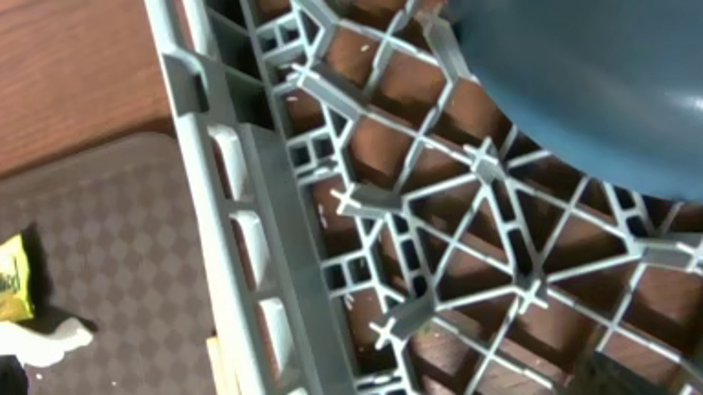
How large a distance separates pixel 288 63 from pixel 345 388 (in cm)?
17.5

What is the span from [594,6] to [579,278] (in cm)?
13.4

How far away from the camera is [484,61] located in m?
0.228

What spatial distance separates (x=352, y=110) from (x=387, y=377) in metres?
0.134

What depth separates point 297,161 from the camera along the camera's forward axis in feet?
1.053

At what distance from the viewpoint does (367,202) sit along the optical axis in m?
0.285

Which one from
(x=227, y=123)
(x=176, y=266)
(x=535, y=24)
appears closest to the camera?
(x=535, y=24)

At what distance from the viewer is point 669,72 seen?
0.187m

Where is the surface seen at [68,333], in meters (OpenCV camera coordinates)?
(-0.174, 0.084, 0.354)

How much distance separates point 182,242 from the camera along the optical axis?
345mm

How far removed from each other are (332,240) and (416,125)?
0.075 m

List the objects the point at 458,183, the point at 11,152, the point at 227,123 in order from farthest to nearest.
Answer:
the point at 11,152, the point at 458,183, the point at 227,123

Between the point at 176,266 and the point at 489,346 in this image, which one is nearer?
the point at 489,346

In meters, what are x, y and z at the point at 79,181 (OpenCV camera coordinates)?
(-0.175, -0.010, 0.369)

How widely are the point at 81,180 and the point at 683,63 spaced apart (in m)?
0.330

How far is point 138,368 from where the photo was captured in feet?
1.144

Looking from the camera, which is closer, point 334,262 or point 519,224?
point 519,224

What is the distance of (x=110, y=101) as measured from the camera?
37.0 cm

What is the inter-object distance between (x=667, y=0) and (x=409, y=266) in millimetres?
158

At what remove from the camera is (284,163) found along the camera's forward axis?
30.6 centimetres

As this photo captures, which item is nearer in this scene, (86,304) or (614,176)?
(614,176)

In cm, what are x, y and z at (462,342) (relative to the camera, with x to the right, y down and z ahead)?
(5.4, 7.2, 30.0)

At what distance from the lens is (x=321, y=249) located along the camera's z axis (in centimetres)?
31.4
